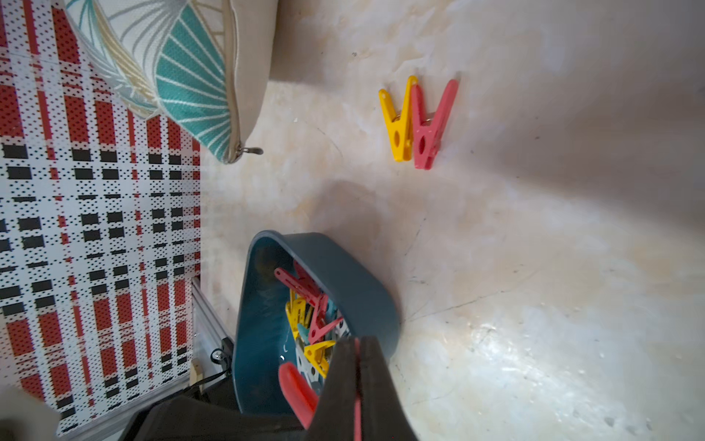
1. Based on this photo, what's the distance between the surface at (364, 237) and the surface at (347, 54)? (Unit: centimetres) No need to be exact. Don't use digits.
Sixteen centimetres.
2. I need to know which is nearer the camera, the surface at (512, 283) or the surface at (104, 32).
The surface at (512, 283).
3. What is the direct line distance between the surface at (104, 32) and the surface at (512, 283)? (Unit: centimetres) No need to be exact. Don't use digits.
Thirty-three centimetres.
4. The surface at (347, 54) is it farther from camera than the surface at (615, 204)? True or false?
True.
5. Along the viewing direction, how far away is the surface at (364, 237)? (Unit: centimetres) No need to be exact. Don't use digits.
Twenty-three centimetres.
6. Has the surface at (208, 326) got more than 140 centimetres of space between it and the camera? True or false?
False.
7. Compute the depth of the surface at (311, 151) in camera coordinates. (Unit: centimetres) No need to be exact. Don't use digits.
Twenty-seven centimetres.
